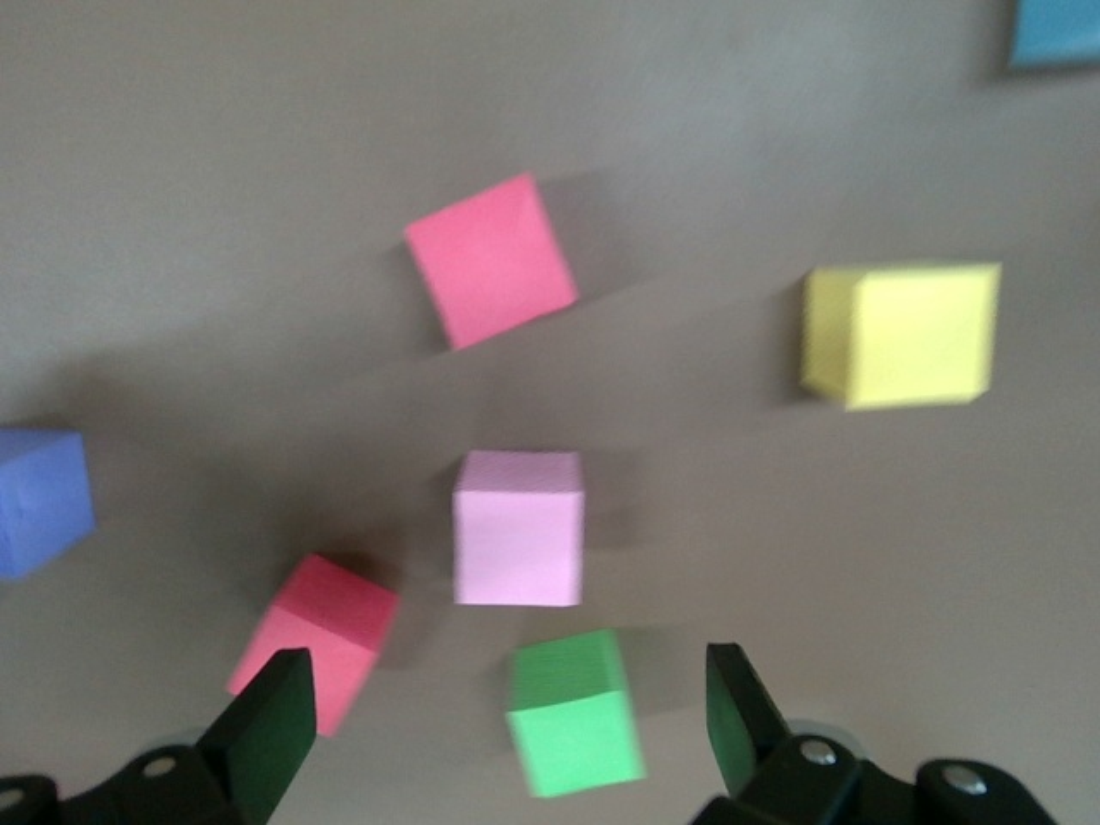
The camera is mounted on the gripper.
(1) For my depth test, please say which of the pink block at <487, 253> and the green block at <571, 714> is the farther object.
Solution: Comparing how far the pink block at <487, 253> and the green block at <571, 714> are from the camera, the farther is the green block.
